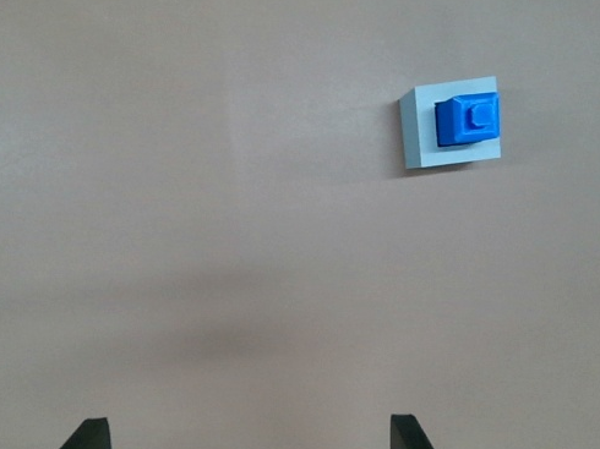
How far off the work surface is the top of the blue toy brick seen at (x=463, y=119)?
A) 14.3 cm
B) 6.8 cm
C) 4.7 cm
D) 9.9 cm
A) 14.3 cm

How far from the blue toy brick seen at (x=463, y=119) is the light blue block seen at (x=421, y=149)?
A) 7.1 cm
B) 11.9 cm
A) 7.1 cm

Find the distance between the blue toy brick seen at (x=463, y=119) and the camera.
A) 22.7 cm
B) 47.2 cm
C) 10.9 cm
B) 47.2 cm

